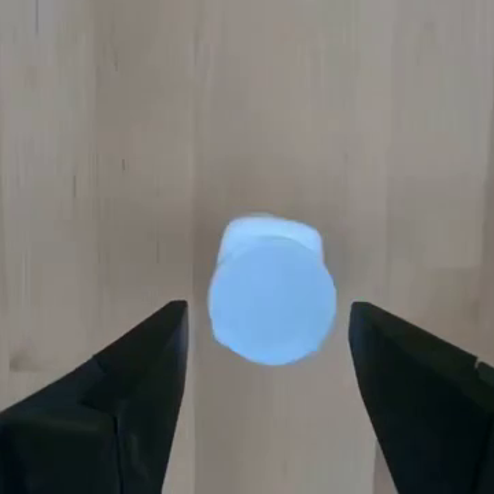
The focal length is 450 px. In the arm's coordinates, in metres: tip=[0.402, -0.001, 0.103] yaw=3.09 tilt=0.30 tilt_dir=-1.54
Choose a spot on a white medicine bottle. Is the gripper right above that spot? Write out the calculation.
White medicine bottle: at (269, 298)
Going straight down, the gripper lands at: (264, 300)
Offset right in the image ≈ 0.001 m
Offset up in the image ≈ 0.001 m
Image right, in the arm's axes = (cos(yaw), sin(yaw)) = (cos(3.09), sin(3.09)) = (-0.999, 0.052)
Image up, in the arm's axes = (-sin(yaw), cos(yaw)) = (-0.052, -0.999)
Move = offset right * image right + offset up * image up = 0.001 * (-0.999, 0.052) + 0.001 * (-0.052, -0.999) = (-0.001, -0.001) m
New position = tip + move = (0.402, -0.001) + (-0.001, -0.001) = (0.401, -0.002) m
Distance to move = sqrt((-0.001)^2 + (-0.001)^2) = 0.001 m
Lined up (within 0.02 m)? 0.001 < 0.02, so yes
